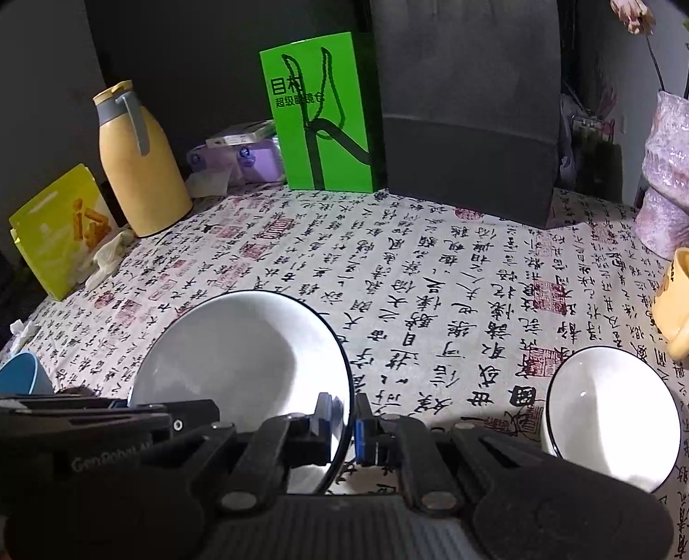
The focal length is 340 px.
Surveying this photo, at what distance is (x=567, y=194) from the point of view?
1.659 feet

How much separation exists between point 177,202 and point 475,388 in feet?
2.041

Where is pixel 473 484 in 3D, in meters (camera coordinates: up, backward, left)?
(-0.045, -0.062, -0.029)

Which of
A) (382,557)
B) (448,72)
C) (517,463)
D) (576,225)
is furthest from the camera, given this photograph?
(576,225)

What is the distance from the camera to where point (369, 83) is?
46.9 cm

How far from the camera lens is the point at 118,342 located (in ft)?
1.228

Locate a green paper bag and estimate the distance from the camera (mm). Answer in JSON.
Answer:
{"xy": [321, 113], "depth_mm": 511}

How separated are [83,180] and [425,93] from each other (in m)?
0.657

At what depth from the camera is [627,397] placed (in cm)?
18.4

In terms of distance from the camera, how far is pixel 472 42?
13.14 inches

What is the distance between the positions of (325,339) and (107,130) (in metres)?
0.634

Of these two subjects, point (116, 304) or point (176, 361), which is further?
point (116, 304)

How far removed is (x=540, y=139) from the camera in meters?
0.355

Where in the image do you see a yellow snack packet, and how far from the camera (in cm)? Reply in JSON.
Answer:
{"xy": [64, 228], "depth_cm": 50.0}

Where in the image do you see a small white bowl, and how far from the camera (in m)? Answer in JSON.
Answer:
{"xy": [611, 416], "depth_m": 0.194}

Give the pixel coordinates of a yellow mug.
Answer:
(684, 301)

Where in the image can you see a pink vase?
(675, 172)

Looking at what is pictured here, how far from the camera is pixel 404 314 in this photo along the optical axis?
33.8 cm

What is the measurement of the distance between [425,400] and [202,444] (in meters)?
0.219

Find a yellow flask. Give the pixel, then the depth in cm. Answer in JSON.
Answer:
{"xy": [140, 163], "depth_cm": 52.7}

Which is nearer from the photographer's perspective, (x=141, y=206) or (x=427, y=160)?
(x=427, y=160)

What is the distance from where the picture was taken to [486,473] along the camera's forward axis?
0.060 metres

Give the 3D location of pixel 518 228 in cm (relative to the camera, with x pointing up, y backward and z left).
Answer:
(7.6, -42.2, -23.7)
